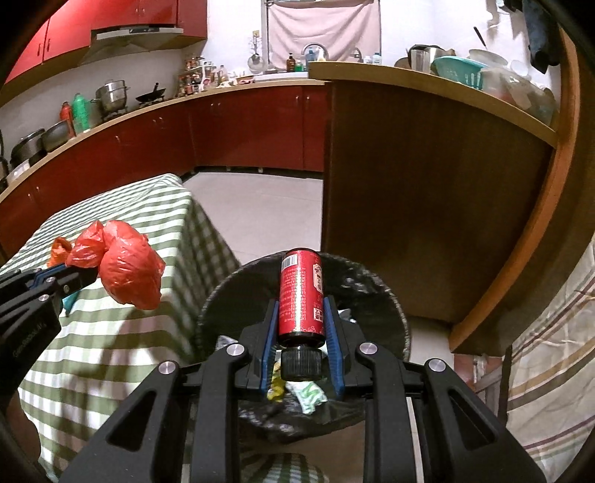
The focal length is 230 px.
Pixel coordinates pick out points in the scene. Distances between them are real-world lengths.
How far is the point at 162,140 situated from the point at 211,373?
1.928m

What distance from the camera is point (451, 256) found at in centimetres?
52.9

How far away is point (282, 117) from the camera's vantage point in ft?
4.679

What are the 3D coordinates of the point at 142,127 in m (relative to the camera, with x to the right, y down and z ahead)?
(-1.147, -0.885, 1.168)

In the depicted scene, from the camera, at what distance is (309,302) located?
10.8 centimetres

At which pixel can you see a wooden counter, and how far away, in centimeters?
[428, 208], 47.3 centimeters

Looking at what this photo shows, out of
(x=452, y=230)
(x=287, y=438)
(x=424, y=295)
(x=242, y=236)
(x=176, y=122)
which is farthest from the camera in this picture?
(x=176, y=122)

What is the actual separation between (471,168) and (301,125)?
1328mm

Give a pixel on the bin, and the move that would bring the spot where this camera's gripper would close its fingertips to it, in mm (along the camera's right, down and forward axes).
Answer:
(372,275), offset (87, -6, 144)

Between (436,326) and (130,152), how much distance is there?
2.020 metres

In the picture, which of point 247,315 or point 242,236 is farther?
point 242,236

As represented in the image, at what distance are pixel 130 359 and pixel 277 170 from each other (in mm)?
1877

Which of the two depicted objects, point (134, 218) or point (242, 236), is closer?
point (134, 218)

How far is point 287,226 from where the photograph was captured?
127.3 cm

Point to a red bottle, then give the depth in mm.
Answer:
[301, 297], 109 mm

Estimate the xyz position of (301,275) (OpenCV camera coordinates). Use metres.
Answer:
(0.000, 0.013, 0.118)

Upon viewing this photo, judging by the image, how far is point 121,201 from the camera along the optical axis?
1.192ft

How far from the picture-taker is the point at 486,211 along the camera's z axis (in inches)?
16.26

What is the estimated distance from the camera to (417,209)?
0.484 m

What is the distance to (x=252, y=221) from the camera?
4.308 ft
